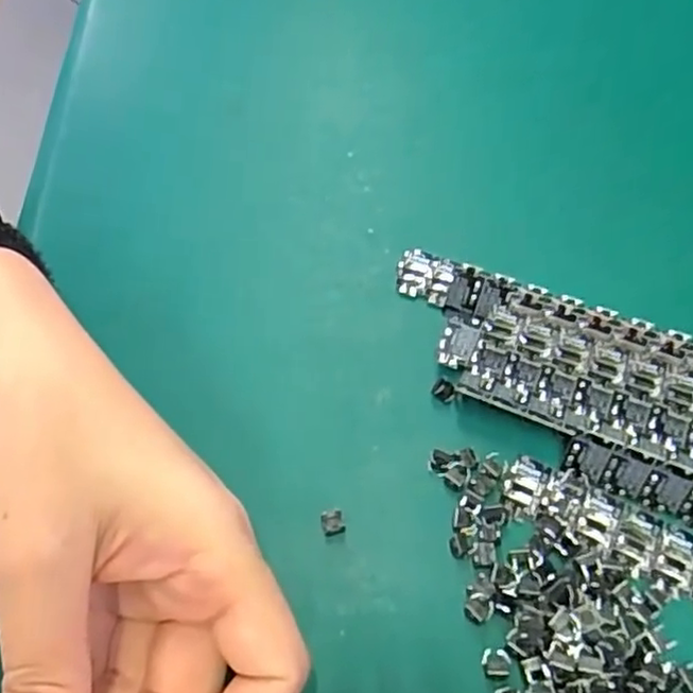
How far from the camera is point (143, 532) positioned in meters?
0.16

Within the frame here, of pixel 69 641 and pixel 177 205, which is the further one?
pixel 177 205

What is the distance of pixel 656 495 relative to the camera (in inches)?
8.39

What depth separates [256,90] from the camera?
18.92 inches

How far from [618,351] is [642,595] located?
2.82 inches

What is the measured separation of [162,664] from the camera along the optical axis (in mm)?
176

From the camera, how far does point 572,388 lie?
0.23m

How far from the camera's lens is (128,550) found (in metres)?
0.16

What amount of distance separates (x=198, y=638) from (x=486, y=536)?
85mm

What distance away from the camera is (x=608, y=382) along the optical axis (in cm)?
22.3

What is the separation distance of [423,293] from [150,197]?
0.40 metres

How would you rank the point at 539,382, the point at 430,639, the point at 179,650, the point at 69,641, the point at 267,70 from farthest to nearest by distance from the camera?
the point at 267,70 → the point at 539,382 → the point at 430,639 → the point at 179,650 → the point at 69,641

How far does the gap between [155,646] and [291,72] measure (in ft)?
1.24

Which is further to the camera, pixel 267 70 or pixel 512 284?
pixel 267 70

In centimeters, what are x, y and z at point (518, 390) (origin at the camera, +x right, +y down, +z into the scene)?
(5.3, 1.3, 22.8)

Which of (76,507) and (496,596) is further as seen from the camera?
(496,596)

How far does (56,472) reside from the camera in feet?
0.52

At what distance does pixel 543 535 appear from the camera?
0.685 feet

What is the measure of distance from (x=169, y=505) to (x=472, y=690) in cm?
9.6

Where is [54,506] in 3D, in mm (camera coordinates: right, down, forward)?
(-64, 35, 155)

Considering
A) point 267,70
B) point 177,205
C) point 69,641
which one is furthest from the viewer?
point 177,205

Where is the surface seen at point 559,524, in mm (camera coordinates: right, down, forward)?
(60, 50, 210)

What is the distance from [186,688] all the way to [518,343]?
0.14m
